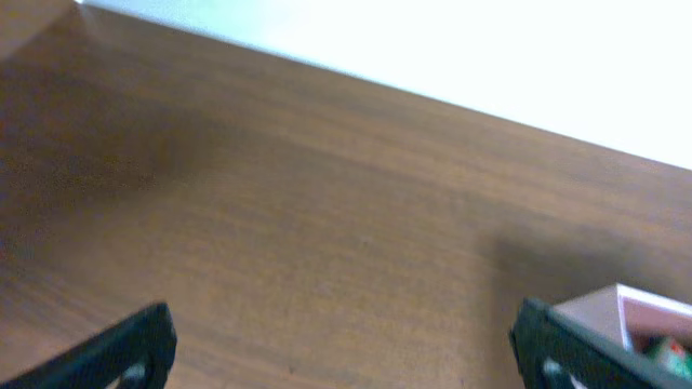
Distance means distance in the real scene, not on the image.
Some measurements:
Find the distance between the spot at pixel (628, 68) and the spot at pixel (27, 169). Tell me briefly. Around 69 cm.
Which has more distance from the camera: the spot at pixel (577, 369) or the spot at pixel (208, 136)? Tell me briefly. The spot at pixel (208, 136) is deeper.
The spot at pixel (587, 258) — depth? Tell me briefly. Approximately 39 cm.
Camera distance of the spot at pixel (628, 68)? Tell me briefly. The depth is 40 cm.
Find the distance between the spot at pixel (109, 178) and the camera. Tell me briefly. 39 cm from the camera.
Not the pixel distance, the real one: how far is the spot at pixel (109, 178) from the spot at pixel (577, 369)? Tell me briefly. About 45 cm.
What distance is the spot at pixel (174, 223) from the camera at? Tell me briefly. About 37 cm.
